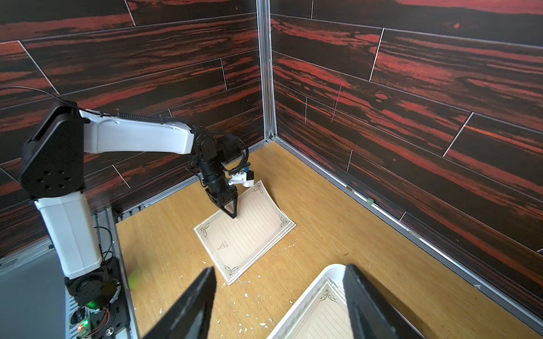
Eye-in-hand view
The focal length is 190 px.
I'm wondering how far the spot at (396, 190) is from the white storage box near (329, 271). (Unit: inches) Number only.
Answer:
12
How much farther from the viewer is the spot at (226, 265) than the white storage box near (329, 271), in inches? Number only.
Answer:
3
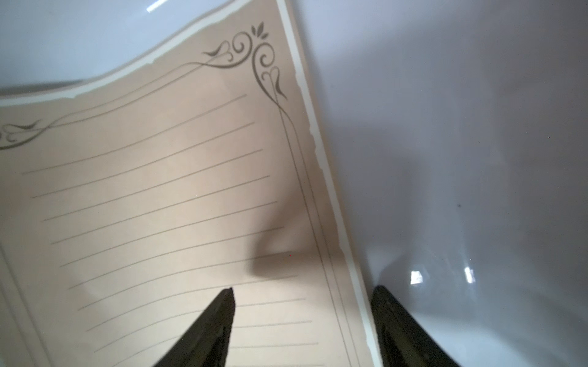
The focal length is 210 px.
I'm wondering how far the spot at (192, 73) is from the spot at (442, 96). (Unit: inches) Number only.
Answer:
4
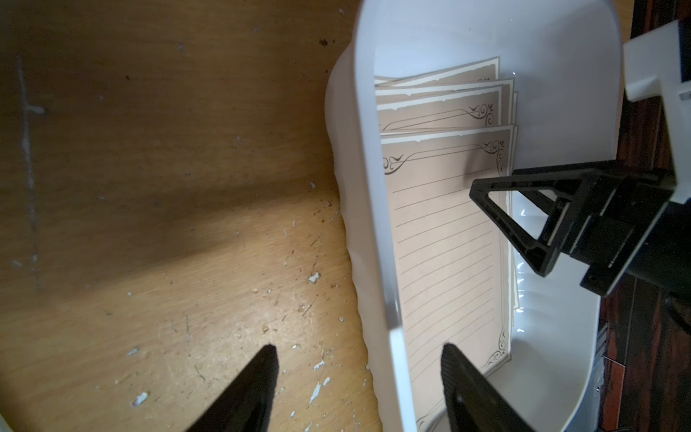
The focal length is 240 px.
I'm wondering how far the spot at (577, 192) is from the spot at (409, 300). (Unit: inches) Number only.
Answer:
5
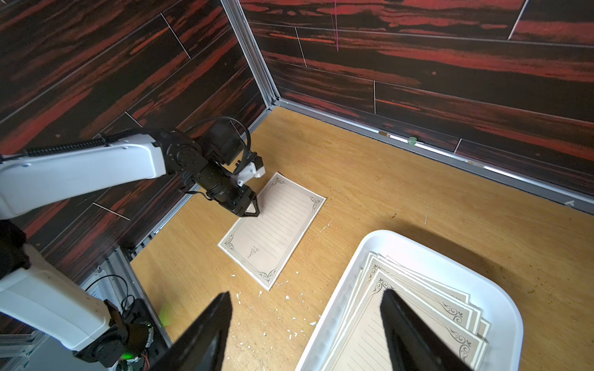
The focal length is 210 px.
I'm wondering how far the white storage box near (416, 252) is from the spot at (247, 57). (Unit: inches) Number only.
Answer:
30
